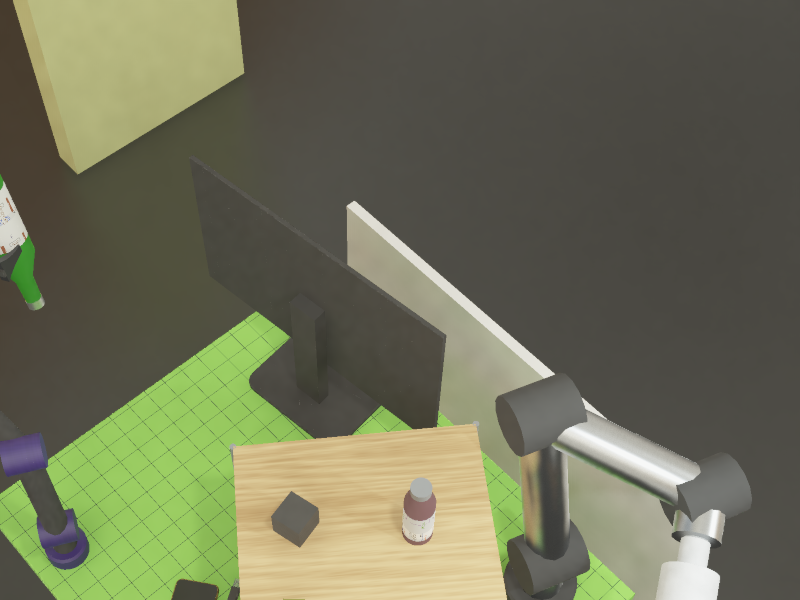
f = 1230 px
[request] Work out how far the monitor located at x=318, y=320 is from the camera's viewpoint. In m, please. A rough figure will do.
[reply] Approx. 2.0 m.
[request] Looking at this photo, would you say the bottle located at x=419, y=512 is nearer to the camera than point x=584, y=516?
[reply] Yes.
[request] is the camera less than 3 m away from the block located at x=295, y=519
[reply] Yes.
[request] what depth is point x=287, y=99 at
In m, please. A rough figure will do.
[reply] Approx. 3.8 m.
[request] From the camera's viewpoint, is point x=71, y=561 closer in than point x=500, y=294?
[reply] Yes.
[request] How far does point x=657, y=456 lie from the point of view of this shot (m)? A rough figure will do.
[reply] Approx. 1.7 m.
